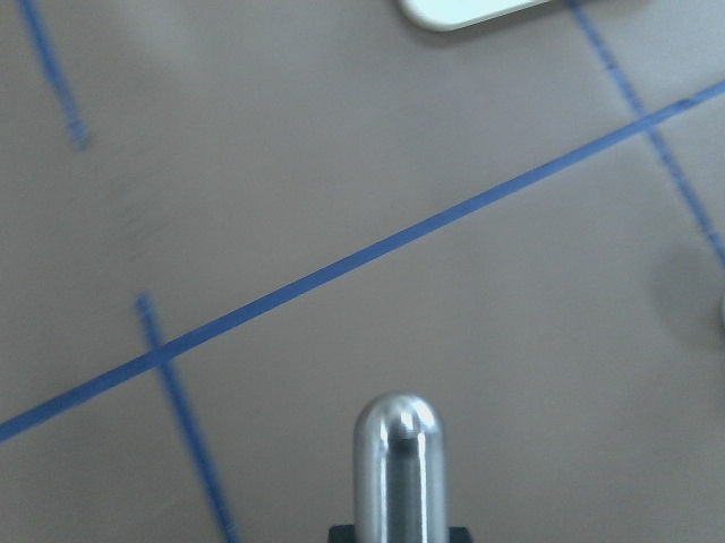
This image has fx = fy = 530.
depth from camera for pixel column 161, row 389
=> 32.5 centimetres.
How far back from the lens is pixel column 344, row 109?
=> Roughly 39.8 centimetres from the viewpoint.
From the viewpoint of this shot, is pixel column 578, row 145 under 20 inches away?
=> Yes.
